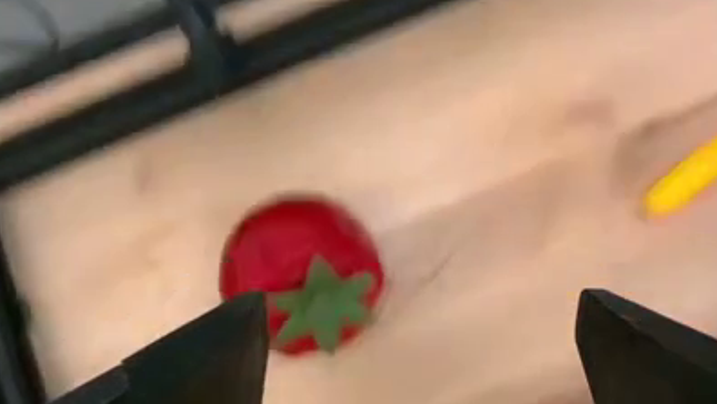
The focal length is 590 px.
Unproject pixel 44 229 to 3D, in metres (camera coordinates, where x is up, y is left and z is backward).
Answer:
(-0.014, 0.163, -0.306)

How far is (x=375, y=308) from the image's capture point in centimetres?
28.3

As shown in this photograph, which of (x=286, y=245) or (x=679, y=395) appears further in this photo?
(x=286, y=245)

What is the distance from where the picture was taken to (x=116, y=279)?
29.8 cm

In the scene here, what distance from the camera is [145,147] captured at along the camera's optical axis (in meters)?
0.307

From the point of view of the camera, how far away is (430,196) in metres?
0.289

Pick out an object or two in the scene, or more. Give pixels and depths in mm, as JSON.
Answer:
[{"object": "red tomato", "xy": [301, 270], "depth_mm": 225}]

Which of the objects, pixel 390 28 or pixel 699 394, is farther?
pixel 390 28

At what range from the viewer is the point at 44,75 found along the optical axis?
0.313 meters

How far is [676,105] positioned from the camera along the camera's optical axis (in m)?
0.283

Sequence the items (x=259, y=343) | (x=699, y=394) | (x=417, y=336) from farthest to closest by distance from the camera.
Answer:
(x=417, y=336)
(x=259, y=343)
(x=699, y=394)

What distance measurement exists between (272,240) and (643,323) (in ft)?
0.536

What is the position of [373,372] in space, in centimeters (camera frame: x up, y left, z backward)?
(-8.1, -0.7, -27.8)

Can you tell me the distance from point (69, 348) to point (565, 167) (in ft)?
0.864

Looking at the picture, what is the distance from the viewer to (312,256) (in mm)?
225

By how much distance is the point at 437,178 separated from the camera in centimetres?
29.0

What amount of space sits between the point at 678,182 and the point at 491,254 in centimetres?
9.2

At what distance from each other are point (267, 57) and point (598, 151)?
0.170m
